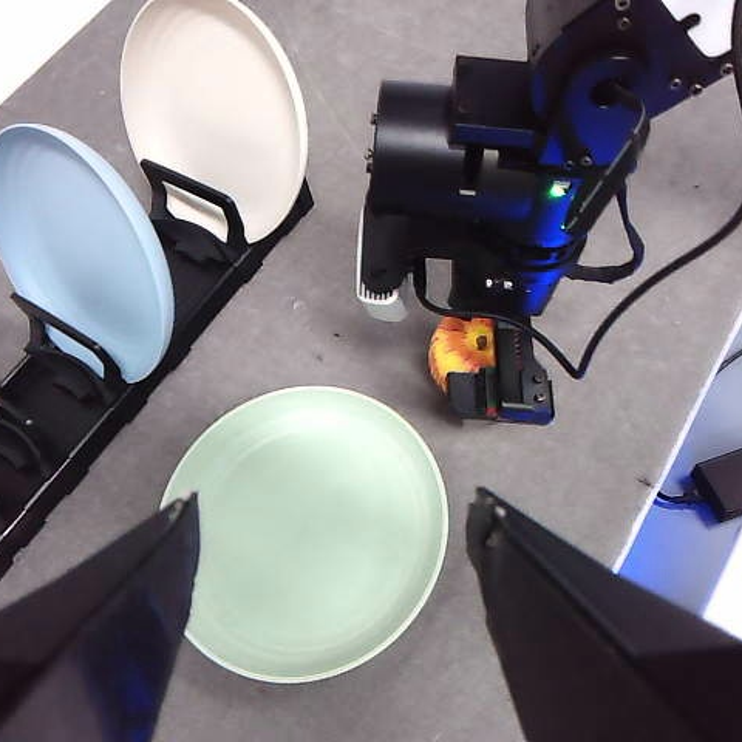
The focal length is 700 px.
how much to nudge the hand left or right for the apple at column 456, row 345
[cm] Don't use digits.
right by eight centimetres

To point the jaws dead-on at the green plate at column 311, row 534, how much should they move horizontally and vertically in the end effector's frame? [cm] Don't use digits.
left by two centimetres / down by twenty centimetres

Would the hand remain short of the apple at column 456, row 345 following a 63 centimetres forward move along its axis? Return a boolean.
false

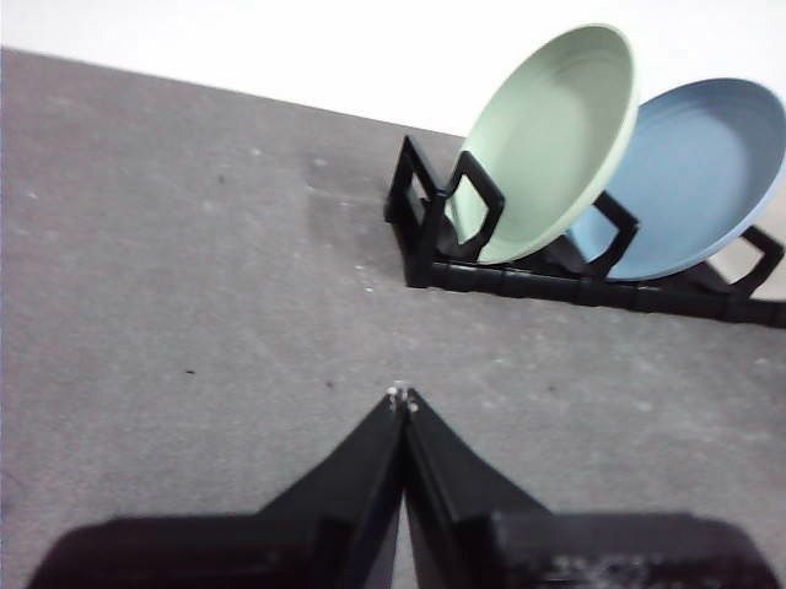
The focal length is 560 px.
how much to nudge the hand left or right for the green plate at column 549, row 140
[cm] Don't use digits.
right by twelve centimetres

To point the jaws dead-on at the blue plate at column 688, row 172, how much should they move horizontally and vertically in the end effector's frame? [cm] Don't use digits.
right by twenty-five centimetres / up by zero centimetres

Would the hand remain short of the blue plate at column 688, row 172 following a 18 centimetres forward move along its axis? Return a boolean.
true

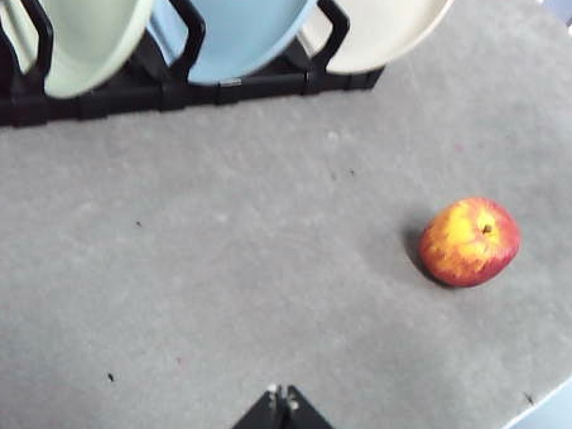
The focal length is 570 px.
how much to nudge the hand left or right for the green plate at column 83, row 30
[cm] Don't use digits.
left by fourteen centimetres

Would the hand remain short of the green plate at column 83, row 30 following a 20 centimetres forward move along its axis? Return a boolean.
true

